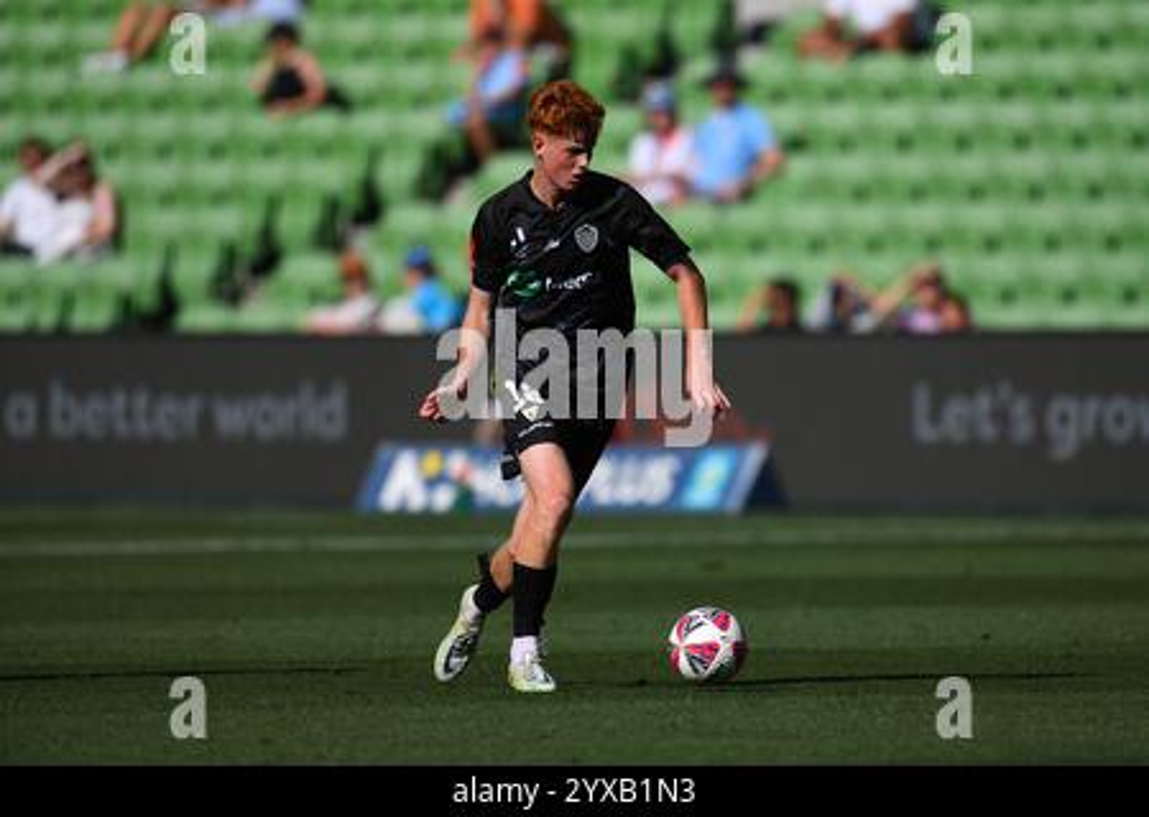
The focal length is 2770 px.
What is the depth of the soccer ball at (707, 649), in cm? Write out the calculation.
Edge pixels: (667, 644), (747, 644)
Physical size ≈ 31.8 cm
Size in pixels = 747 - 667 = 80 px
Distance from the camera = focal length * physical size / size in pixels = 2770 * 31.8 / 80 = 1101.1 cm
